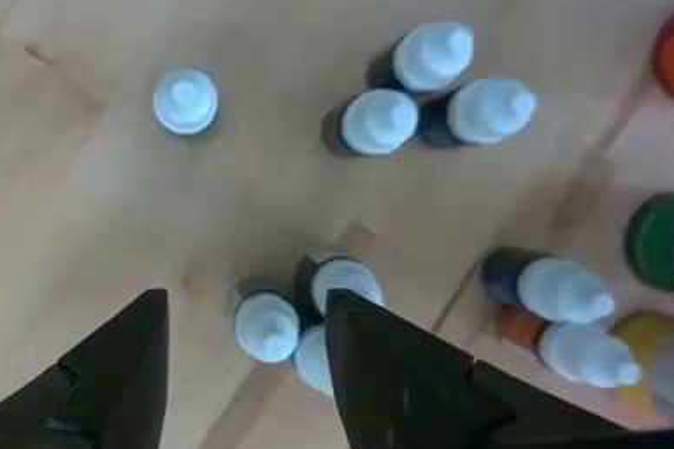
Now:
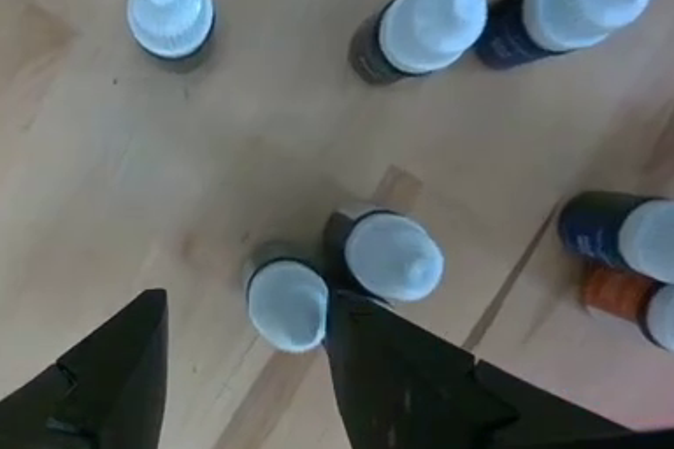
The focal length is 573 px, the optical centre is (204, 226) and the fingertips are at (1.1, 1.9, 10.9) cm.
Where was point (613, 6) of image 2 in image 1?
[503, 119]
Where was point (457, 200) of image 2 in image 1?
[401, 251]
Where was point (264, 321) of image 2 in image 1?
[247, 340]
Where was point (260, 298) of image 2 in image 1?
[245, 321]
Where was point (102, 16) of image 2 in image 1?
[125, 90]
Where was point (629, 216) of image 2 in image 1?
[526, 268]
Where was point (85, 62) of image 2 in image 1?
[111, 127]
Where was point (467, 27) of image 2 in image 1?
[403, 128]
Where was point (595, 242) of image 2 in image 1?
[503, 288]
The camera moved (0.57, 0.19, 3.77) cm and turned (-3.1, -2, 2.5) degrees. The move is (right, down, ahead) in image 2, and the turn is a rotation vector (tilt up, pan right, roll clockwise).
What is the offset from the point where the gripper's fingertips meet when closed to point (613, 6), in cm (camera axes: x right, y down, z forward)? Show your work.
Match in image 1: (503, 119)
Lens distortion: small
Corrected for the turn = (503, 119) rotated by (3.1, 2, -2.5) degrees = (527, 70)
Parallax in x = 527 - 613 = -86 px
Pixels from centre = 527 - 204 = 323 px
Depth = (focal length * move right - pixels from centre * move ahead) / parallax = (573 * 0.57 - 323 * 3.77) / (-86) = (326.61 - 1217.71) / (-86) = -891.1 / (-86) = 10.4 cm
Right of the camera = (x - centre x) * depth / focal length = (613 - 204) * 10.4 / 573 = 7.4 cm
Down from the camera = (y - centre y) * depth / focal length = (6 - 226) * 10.4 / 573 = -4.0 cm
Offset = (right, down, depth) - fingertips = (7.4, -4.0, 10.4) - (1.1, 1.9, 10.9) = (6.3, -5.9, -0.5) cm
Between the fingers? no
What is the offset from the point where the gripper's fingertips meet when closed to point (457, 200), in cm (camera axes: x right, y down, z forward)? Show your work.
Match in image 1: (401, 251)
Lens distortion: small
Corrected for the turn = (401, 251) rotated by (3.1, 2, -2.5) degrees = (424, 211)
Parallax in x = 424 - 457 = -33 px
Pixels from centre = 424 - 204 = 220 px
Depth = (focal length * move right - pixels from centre * move ahead) / parallax = (573 * 0.57 - 220 * 3.77) / (-33) = (326.61 - 829.4) / (-33) = -502.79 / (-33) = 15.2 cm
Right of the camera = (x - centre x) * depth / focal length = (457 - 204) * 15.2 / 573 = 6.7 cm
Down from the camera = (y - centre y) * depth / focal length = (200 - 226) * 15.2 / 573 = -0.7 cm
Offset = (right, down, depth) - fingertips = (6.7, -0.7, 15.2) - (1.1, 1.9, 10.9) = (5.6, -2.6, 4.3) cm
Between the fingers? no
